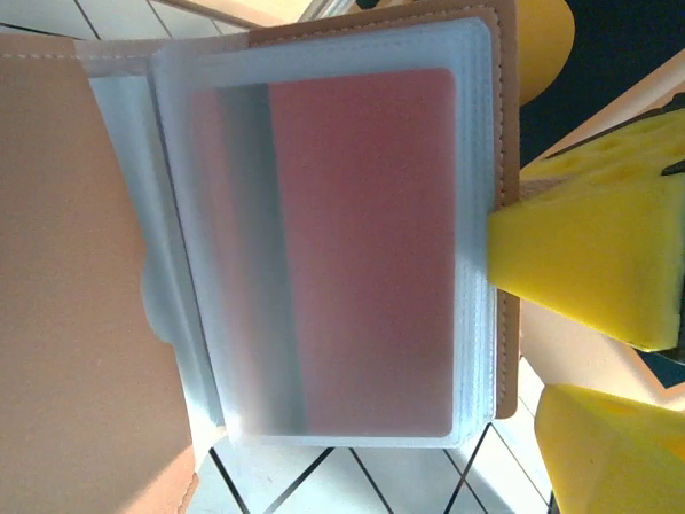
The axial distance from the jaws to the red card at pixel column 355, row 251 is 21 mm.
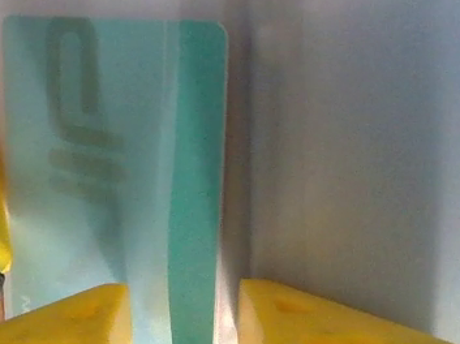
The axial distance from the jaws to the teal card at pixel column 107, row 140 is 23 mm.
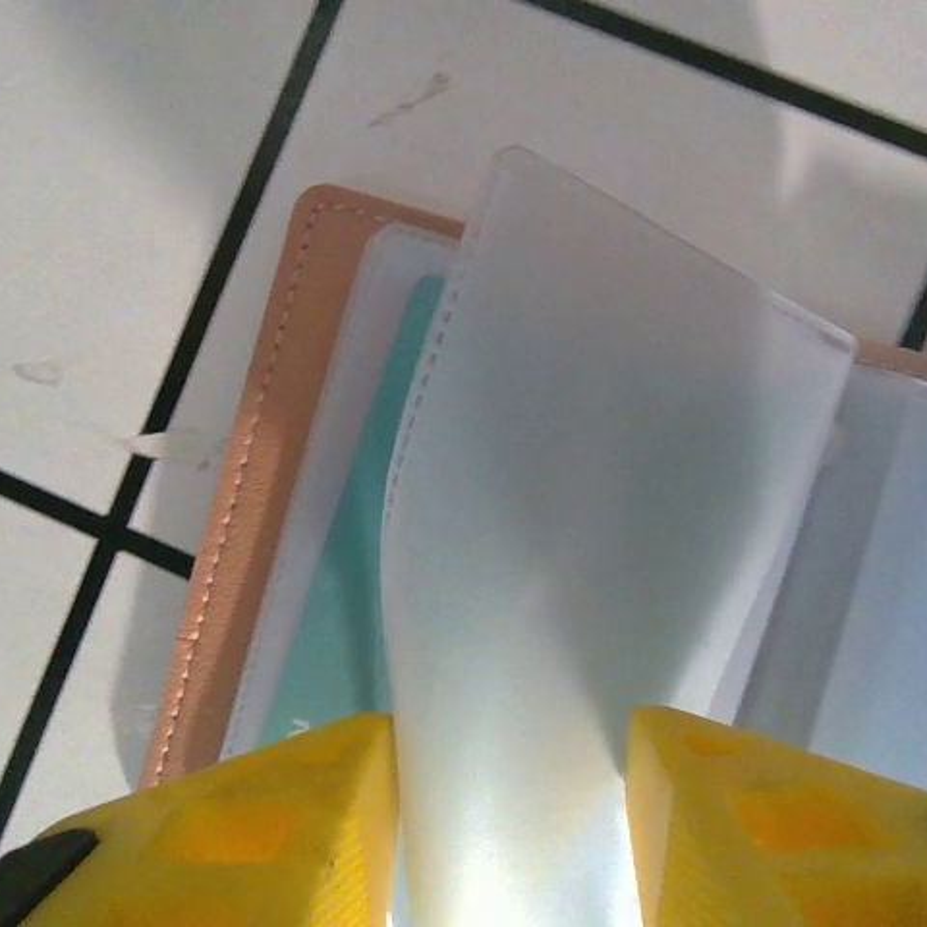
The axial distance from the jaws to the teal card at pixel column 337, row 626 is 24 mm.
